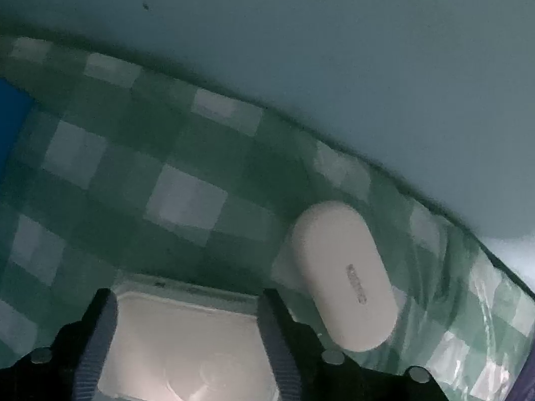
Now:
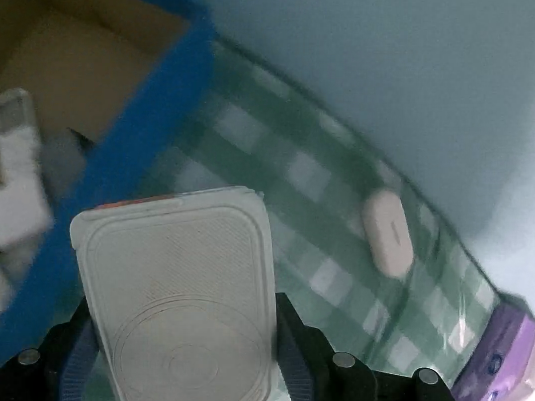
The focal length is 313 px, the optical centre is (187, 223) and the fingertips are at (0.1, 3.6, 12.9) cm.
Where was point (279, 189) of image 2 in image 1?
[139, 236]
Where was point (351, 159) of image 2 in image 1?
[262, 160]
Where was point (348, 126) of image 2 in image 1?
[249, 100]
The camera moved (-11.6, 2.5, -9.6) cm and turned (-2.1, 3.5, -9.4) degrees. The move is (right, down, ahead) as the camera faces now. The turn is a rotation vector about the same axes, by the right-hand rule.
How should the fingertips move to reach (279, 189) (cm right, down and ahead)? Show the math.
Same point in image 1: (139, 236)
Lens distortion: small
Without the rotation = (139, 236) rotated by (2.1, -3.5, 9.4) degrees = (119, 215)
Disparity in x = 119 − 279 = -160 px
Pixels from centre = 119 − 187 = -68 px
Depth = (focal length × move right − pixels from centre × move ahead) ÷ disparity = (313 × (-11.6) − (-68) × (-9.6)) ÷ (-160) = (-3630.8 − 652.8) ÷ (-160) = -4283.6 ÷ (-160) = 26.8 cm
Right of the camera ≈ 8.2 cm
Down from the camera ≈ -3.0 cm
From the fingertips = (right, down, depth) − fingertips = (8.2, -3.0, 26.8) − (0.1, 3.6, 12.9) = (8.1, -6.6, 13.9) cm
If I closed now, would that point be between the fingertips? no
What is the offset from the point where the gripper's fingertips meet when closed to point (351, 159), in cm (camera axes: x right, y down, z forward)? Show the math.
Same point in image 1: (262, 160)
Lens distortion: too large to triangulate
Depth ≈ 25.7 cm
Right of the camera ≈ 15.3 cm
Down from the camera ≈ -5.9 cm
From the fingertips = (right, down, depth) − fingertips = (15.3, -5.9, 25.7) − (0.1, 3.6, 12.9) = (15.2, -9.5, 12.8) cm
If I closed now, would that point be between the fingertips? no
